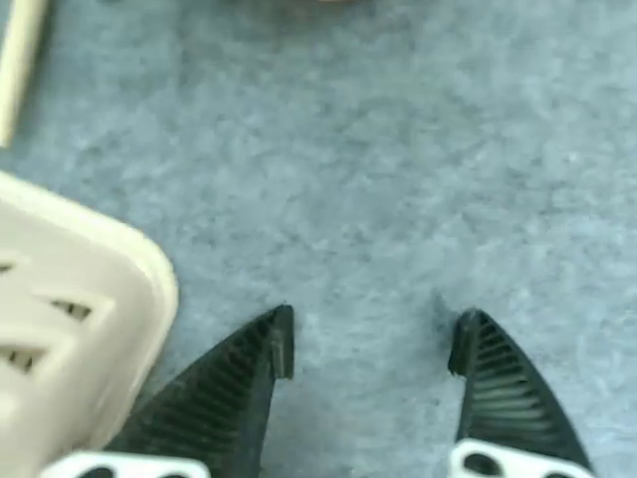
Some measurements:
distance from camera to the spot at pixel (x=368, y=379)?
0.138 metres

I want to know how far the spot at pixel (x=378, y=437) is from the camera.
0.144 metres

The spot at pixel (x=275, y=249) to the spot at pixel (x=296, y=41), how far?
0.055 metres

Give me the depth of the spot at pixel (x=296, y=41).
0.116 metres

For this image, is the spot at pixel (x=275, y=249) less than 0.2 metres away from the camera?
yes

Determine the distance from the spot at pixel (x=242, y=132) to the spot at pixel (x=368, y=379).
0.082 metres

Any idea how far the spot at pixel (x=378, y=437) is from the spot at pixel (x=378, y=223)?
0.069 metres

